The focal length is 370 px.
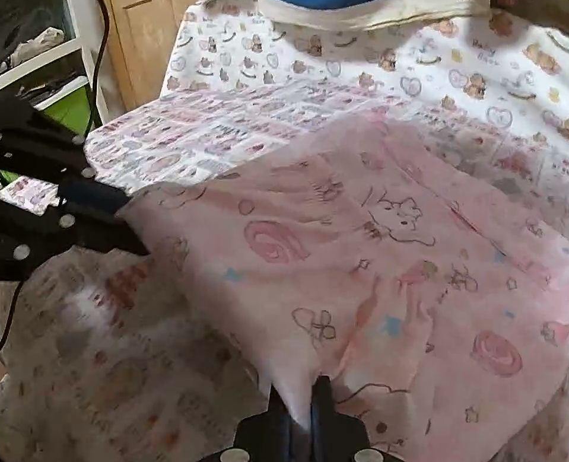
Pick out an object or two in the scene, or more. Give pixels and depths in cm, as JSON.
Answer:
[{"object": "pants", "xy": [388, 273], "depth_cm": 17.5}]

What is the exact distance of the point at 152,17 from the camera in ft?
3.38

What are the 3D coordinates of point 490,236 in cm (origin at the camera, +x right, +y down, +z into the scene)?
(12.9, -0.1, 20.5)

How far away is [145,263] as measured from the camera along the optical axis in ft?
0.81

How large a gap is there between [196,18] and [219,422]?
0.75 m

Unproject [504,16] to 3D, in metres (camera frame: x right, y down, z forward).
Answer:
(0.249, -0.270, 0.320)

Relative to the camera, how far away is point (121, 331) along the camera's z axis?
0.21 metres

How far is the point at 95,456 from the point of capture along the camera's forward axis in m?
0.15

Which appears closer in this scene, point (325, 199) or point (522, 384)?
point (522, 384)

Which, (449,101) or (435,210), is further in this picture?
(449,101)

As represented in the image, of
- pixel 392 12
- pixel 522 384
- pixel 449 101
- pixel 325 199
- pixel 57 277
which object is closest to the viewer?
pixel 522 384

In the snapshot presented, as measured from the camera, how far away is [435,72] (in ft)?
1.40

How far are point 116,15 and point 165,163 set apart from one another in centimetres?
125.1

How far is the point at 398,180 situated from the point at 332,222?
0.261 ft

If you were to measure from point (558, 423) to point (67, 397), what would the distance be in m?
0.27

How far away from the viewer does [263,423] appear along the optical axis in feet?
0.28

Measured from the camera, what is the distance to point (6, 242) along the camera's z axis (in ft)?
0.41

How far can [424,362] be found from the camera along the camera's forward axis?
0.13m
